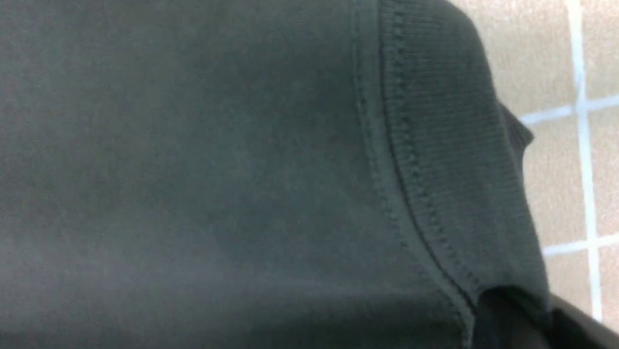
1. Please compute the straight-line distance between the point at column 573, row 10 and the point at column 596, row 279. In mm, please. No need to be exact.
74 millimeters
2. Say which is nearer to the lens: the point at column 596, row 279 or the point at column 554, row 318.
the point at column 554, row 318
3. Give me the range from the camera to the point at column 27, row 233. In mm, please. No need to be exact.
146 millimeters
4. In this picture, how far from the camera is the point at column 570, row 48? In mm, please. No need to be exact.
127 millimeters
5. What's the range from the camera to the point at column 573, row 10? In mm, please. No need to be exact.
125 millimeters
